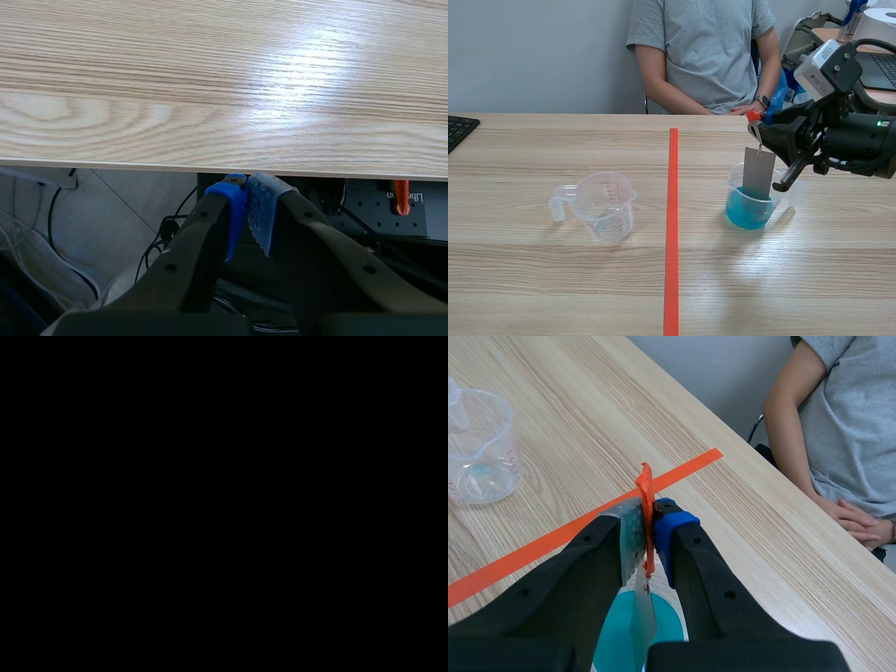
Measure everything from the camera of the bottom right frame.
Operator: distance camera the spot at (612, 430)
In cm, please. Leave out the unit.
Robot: 40.2
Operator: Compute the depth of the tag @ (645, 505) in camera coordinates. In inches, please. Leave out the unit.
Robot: 4.8
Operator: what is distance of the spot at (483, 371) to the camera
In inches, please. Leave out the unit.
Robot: 16.0
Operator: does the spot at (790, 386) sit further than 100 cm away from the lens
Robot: no
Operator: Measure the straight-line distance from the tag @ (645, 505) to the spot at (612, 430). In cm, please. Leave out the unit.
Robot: 31.1
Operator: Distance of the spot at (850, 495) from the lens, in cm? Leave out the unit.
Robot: 59.9
